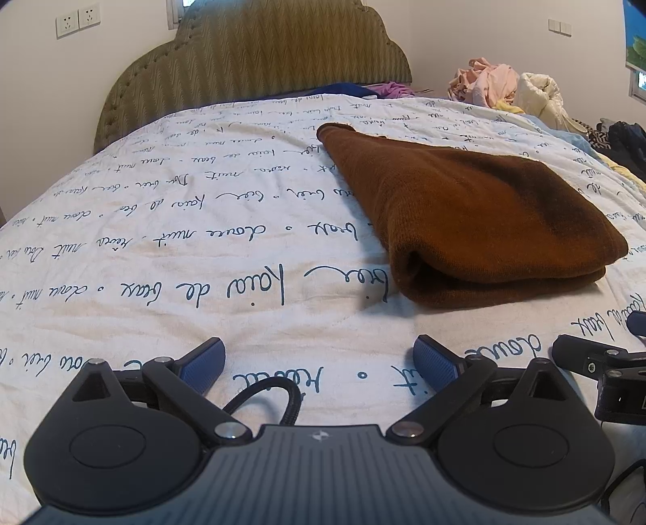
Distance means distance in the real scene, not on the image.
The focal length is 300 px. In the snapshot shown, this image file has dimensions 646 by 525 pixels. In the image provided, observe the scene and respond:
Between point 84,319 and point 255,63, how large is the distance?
4.195 ft

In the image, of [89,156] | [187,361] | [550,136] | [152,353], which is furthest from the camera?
[89,156]

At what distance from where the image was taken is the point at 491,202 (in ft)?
0.618

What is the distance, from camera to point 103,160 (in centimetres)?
39.5

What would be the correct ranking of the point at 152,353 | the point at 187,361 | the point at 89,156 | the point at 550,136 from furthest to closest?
the point at 89,156
the point at 550,136
the point at 152,353
the point at 187,361

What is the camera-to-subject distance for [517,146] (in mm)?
393

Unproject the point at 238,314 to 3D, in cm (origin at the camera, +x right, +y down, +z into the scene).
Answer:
(-4.4, 2.6, 16.1)

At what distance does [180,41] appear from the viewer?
2.576ft

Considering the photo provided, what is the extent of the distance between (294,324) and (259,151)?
0.300m

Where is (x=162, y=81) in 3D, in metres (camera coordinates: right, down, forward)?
(-0.560, -0.664, 0.824)

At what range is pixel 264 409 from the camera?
4.69 inches

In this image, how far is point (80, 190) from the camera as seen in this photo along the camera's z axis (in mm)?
307

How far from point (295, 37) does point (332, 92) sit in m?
0.451

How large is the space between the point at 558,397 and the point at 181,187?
35.2cm

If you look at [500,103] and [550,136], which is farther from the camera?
[500,103]

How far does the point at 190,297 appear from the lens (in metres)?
0.171

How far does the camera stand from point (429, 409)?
65 millimetres

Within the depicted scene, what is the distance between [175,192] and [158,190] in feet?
0.097

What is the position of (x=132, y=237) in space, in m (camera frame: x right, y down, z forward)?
(-0.165, -0.027, 0.230)

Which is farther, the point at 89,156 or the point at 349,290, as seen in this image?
the point at 89,156

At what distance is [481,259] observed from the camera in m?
0.152

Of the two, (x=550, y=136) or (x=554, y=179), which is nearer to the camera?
(x=554, y=179)

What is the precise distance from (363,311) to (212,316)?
8.3 cm
